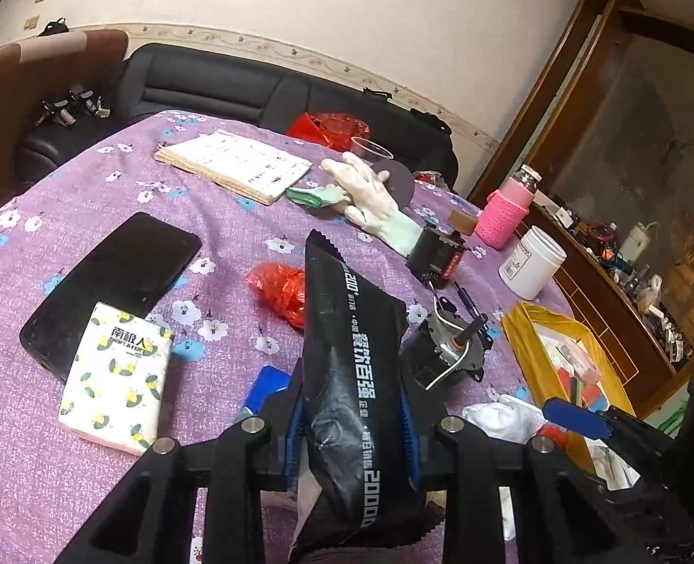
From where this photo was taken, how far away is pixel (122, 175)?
Depth: 10.5 in.
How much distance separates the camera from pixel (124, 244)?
About 7.7 in.
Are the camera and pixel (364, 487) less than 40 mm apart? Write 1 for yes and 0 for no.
0
